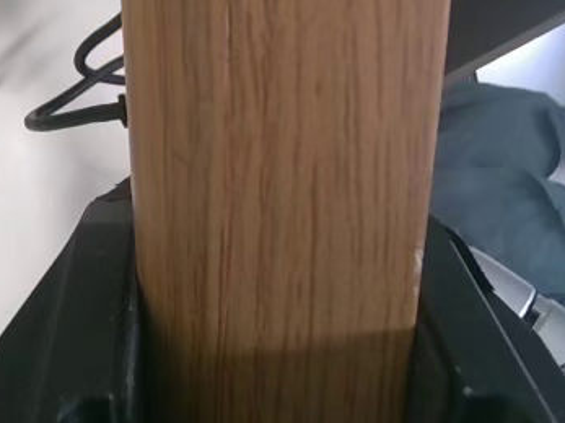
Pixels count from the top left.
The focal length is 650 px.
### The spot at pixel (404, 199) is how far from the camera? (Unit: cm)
6.4 centimetres

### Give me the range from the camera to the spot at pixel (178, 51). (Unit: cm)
5.8 centimetres

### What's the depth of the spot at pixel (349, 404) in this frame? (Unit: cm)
7.0 centimetres

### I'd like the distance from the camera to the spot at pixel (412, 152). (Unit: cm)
6.3 centimetres

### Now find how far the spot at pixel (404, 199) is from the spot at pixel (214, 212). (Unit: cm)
1.8 centimetres

